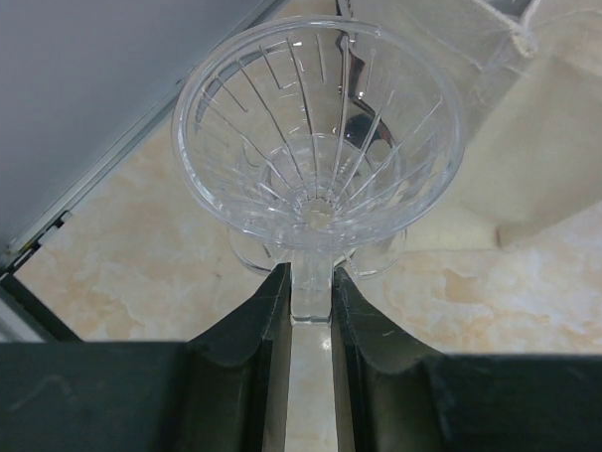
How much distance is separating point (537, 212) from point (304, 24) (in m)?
0.22

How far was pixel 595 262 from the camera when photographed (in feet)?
1.16

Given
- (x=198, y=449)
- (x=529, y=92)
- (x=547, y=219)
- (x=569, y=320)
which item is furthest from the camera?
(x=569, y=320)

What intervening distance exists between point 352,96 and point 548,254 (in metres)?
0.29

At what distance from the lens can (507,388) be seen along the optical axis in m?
0.03

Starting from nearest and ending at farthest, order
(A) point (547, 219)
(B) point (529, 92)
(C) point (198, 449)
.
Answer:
1. (C) point (198, 449)
2. (B) point (529, 92)
3. (A) point (547, 219)

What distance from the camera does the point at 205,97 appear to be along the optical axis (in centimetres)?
15.1

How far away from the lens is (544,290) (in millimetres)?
346

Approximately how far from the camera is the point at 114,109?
39.9cm

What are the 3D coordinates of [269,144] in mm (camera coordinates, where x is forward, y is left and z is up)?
(172, 14, 36)

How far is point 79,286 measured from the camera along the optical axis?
0.35 m

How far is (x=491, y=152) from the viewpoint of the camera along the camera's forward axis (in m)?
0.23

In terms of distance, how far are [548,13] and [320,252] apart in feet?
0.40

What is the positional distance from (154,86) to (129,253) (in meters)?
0.18

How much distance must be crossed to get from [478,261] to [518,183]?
0.12 metres

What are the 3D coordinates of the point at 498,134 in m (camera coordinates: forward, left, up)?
(0.205, -0.106, 0.049)

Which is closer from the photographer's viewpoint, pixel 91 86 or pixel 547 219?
pixel 547 219

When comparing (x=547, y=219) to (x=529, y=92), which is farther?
(x=547, y=219)

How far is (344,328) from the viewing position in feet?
0.29

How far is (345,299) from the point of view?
0.11 meters

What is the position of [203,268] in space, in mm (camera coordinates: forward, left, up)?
(354, 89, -39)

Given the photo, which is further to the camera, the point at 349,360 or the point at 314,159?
the point at 314,159

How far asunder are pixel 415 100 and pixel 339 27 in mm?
42
